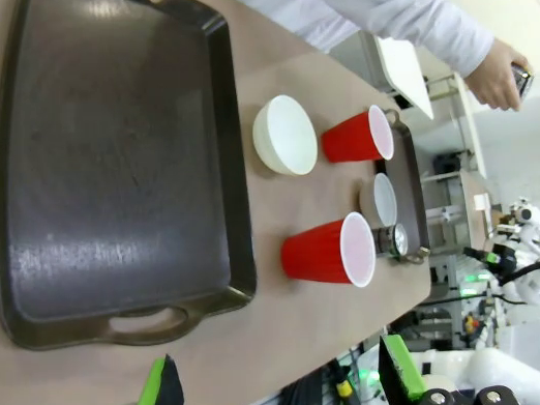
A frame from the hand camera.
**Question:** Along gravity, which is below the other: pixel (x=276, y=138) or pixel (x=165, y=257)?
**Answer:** Pixel (x=165, y=257).

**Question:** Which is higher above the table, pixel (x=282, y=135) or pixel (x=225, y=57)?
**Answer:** Pixel (x=282, y=135).

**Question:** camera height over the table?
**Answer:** About 31.4cm.

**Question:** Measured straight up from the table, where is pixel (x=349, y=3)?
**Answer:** About 15.6cm.

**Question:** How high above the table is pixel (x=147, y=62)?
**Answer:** About 0.0cm.

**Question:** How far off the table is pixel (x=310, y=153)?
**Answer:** About 4.7cm.

